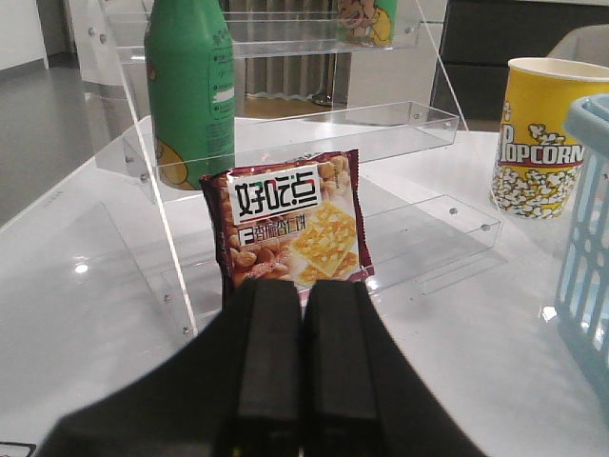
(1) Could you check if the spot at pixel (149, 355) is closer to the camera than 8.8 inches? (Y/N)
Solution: N
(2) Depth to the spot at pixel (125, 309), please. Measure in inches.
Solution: 15.7
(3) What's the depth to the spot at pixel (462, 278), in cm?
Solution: 46.4
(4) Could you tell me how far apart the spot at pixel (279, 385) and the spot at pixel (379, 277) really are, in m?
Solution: 0.389
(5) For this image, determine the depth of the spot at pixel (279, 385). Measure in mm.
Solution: 77
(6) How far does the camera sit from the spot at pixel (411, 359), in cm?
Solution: 36.1
